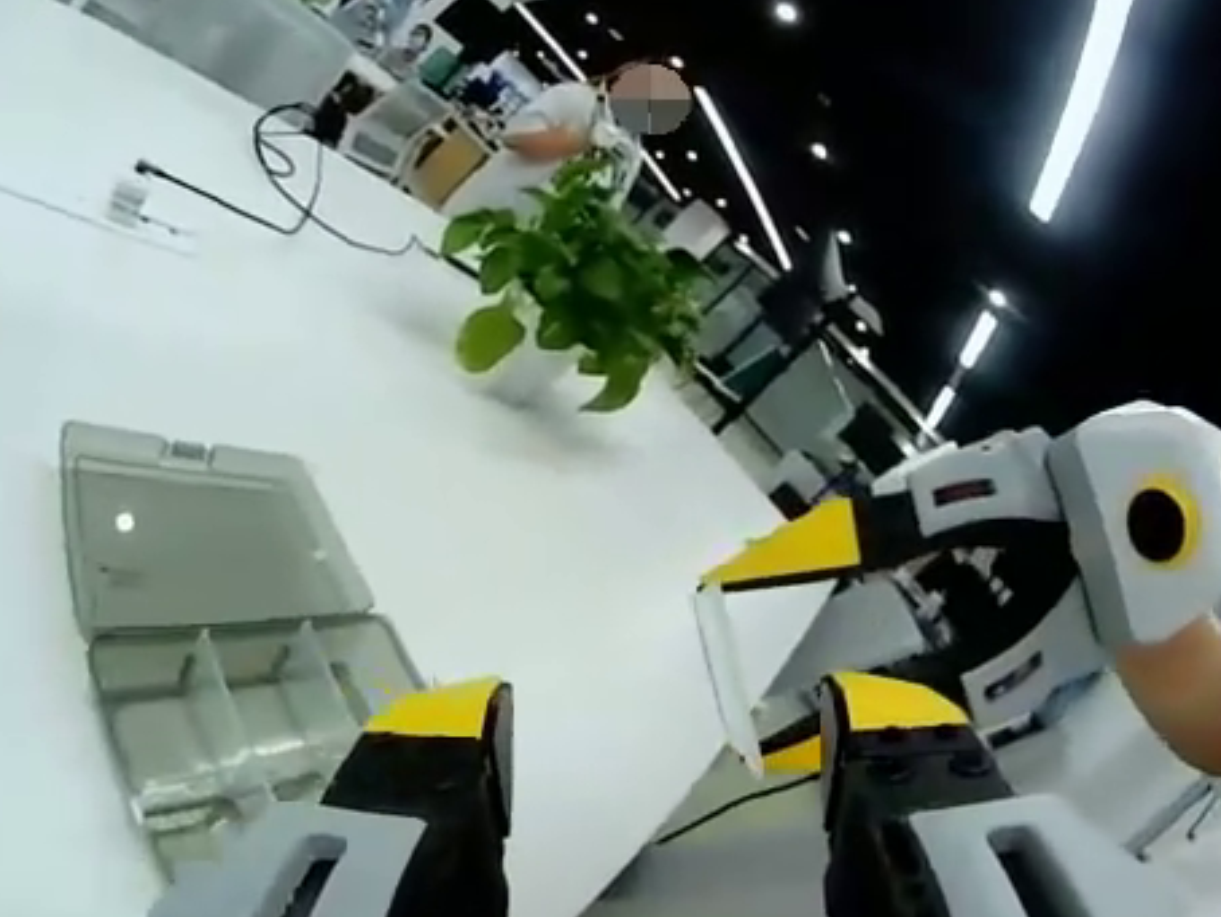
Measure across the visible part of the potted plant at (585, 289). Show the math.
True size: about 28.1 cm
Edges: (458, 352), (665, 250)
Apparent size = sqrt((665 - 458)^2 + (352 - 250)^2) = 231 px
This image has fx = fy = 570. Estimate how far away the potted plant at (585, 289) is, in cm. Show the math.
Depth = focal length * true size / apparent size = 570 * 28.1 / 231 = 69.3 cm
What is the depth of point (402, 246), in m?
0.832
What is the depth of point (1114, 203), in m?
2.149
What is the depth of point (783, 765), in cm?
14.0
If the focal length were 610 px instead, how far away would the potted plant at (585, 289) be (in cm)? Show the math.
Depth = focal length * true size / apparent size = 610 * 28.1 / 231 = 74.2 cm
